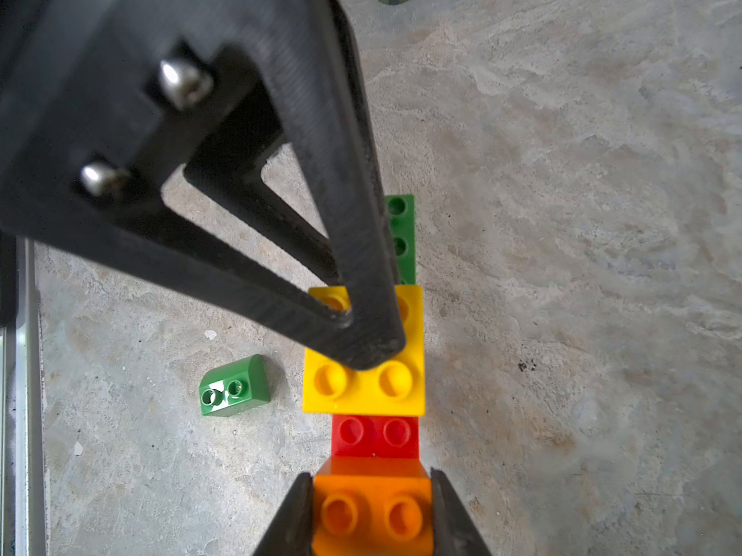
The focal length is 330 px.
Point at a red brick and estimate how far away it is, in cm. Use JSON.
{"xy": [374, 436], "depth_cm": 9.3}
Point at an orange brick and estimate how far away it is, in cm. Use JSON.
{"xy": [371, 516], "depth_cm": 7.8}
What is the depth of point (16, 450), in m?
0.229
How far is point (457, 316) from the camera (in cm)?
23.1
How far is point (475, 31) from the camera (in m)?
0.321
